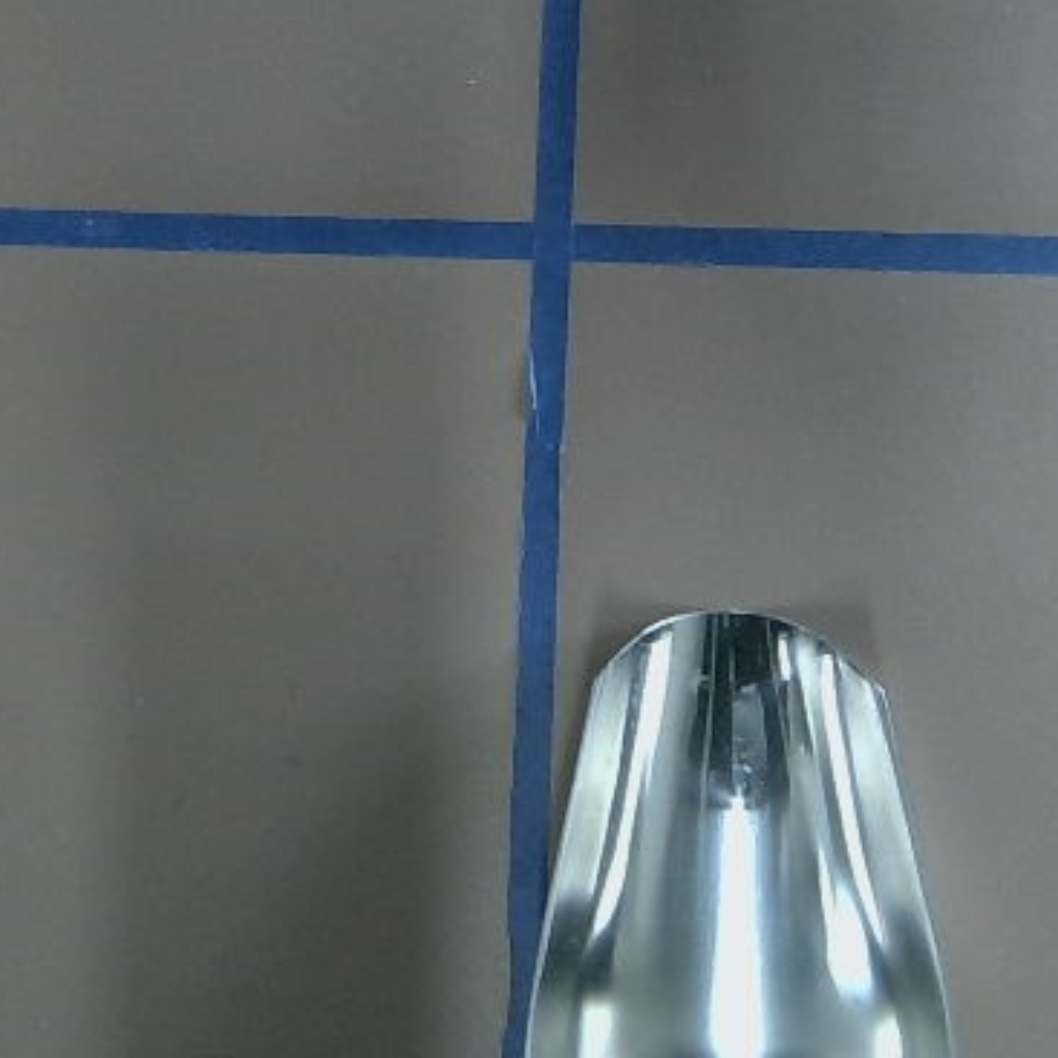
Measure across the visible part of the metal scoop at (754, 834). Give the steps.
Actual span ≈ 8.3 cm
Edges: (563, 834), (909, 834)
Span in pixels = 909 - 563 = 346 px
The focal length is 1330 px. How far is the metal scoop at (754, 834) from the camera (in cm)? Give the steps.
Depth = focal length · actual span / span in pixels = 1330 · 8.3 / 346 = 31.9 cm
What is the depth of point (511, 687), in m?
0.34
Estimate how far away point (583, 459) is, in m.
0.34
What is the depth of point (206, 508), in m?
0.35
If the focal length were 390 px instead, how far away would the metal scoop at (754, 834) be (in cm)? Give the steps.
Depth = focal length · actual span / span in pixels = 390 · 8.3 / 346 = 9.4 cm
